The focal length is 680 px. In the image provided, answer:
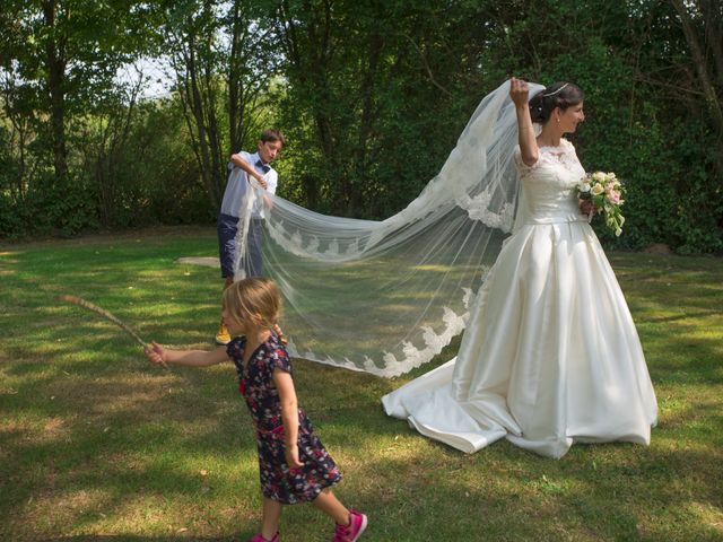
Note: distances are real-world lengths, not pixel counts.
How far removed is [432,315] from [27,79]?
1669 cm

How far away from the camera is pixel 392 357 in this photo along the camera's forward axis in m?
5.34

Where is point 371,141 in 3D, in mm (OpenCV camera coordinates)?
(225, -3025, 15906)

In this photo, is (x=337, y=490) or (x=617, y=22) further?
(x=617, y=22)

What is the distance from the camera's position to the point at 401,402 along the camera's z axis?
488 centimetres

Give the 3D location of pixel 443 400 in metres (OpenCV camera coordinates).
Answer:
(0.57, 0.90, 4.75)

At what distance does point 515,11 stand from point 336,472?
12619 mm

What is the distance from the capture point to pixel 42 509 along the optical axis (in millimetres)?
3584

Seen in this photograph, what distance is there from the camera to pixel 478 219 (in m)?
5.03

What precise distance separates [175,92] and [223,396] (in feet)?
52.9

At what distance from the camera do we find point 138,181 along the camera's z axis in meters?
19.4

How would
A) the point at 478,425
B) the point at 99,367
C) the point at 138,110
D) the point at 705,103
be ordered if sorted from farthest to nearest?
the point at 138,110
the point at 705,103
the point at 99,367
the point at 478,425

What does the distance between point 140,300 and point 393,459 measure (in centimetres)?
581

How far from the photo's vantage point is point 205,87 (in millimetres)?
19609

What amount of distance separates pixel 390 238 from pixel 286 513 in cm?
241

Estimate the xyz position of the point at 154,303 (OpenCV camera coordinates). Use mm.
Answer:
(-2686, 417, 8812)

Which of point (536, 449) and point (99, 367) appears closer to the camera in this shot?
point (536, 449)

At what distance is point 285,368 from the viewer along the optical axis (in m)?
2.92

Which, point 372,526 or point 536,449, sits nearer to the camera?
point 372,526

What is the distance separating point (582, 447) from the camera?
4.22 m

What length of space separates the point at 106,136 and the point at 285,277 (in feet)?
48.7

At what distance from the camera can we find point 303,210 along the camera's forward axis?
19.7 feet

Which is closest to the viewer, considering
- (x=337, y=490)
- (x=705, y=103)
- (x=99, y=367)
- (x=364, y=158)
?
(x=337, y=490)
